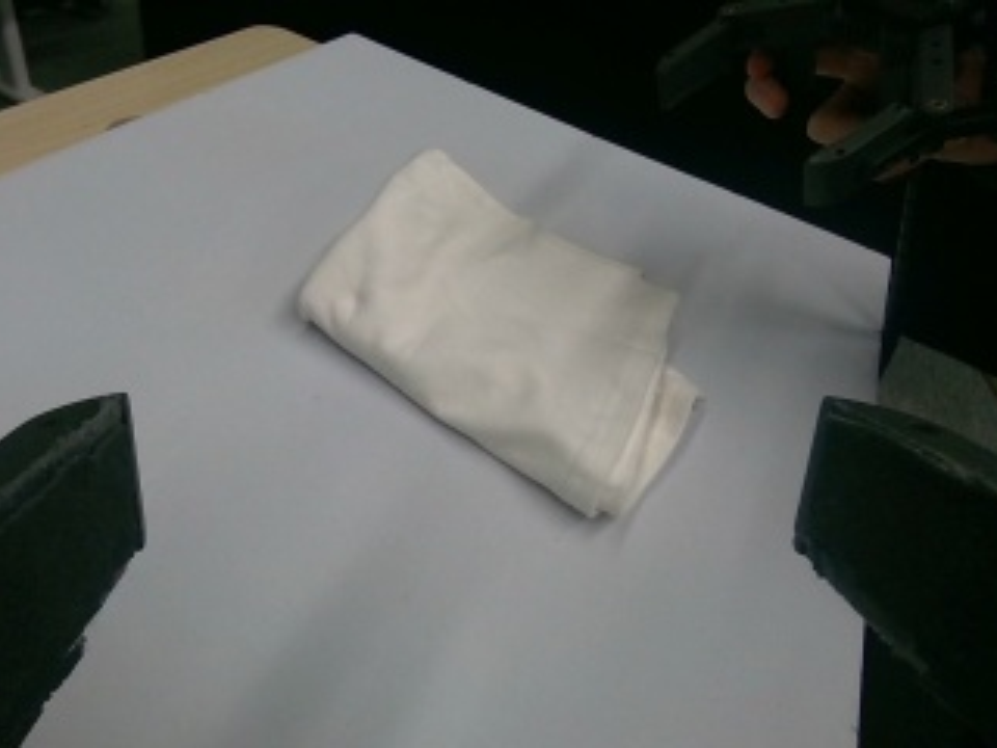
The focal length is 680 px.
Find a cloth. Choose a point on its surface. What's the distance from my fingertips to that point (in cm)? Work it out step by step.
Where the fingertips would meet: at (466, 419), depth: about 11.4 cm
Cloth: at (506, 322), depth: about 34.5 cm
Forward = object depth - fingertip depth = 34.5 - 11.4 = 23.1 cm
Right of the fingertips: about 4.0 cm
Down from the fingertips: about -3.4 cm
Distance = sqrt(forward^2 + right^2 + down^2) = sqrt(23.1^2 + 4.0^2 + (-3.4)^2) = 23.7 cm
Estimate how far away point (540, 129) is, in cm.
56.4
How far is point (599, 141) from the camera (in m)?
0.568
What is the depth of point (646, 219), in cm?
49.3
